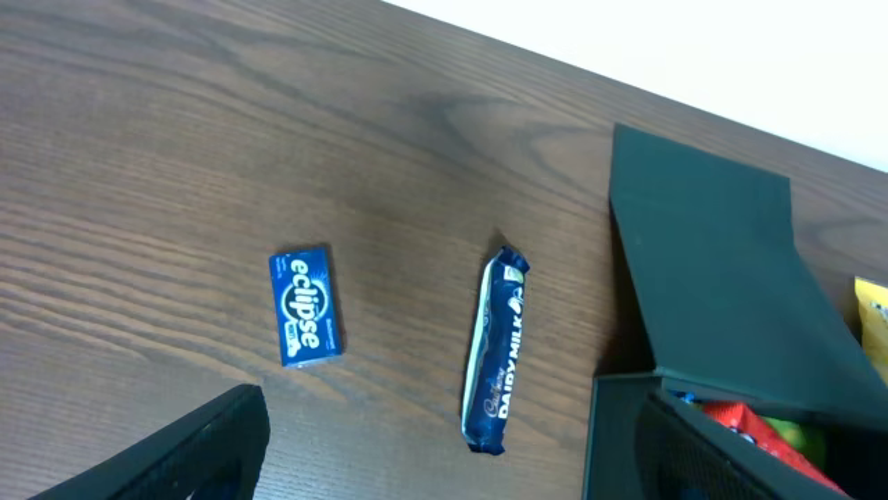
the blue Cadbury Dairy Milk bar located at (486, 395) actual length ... 0.148 m
